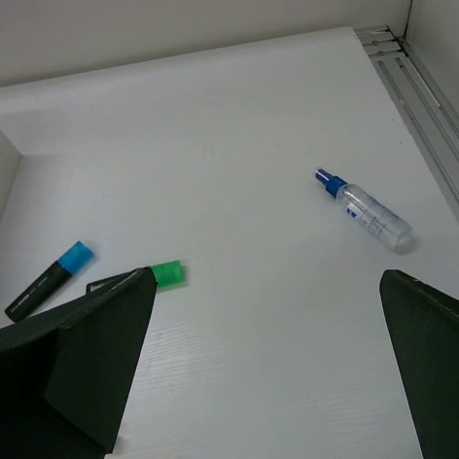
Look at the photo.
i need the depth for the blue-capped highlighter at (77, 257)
About 429 millimetres.

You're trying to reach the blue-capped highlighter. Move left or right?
My answer: left.

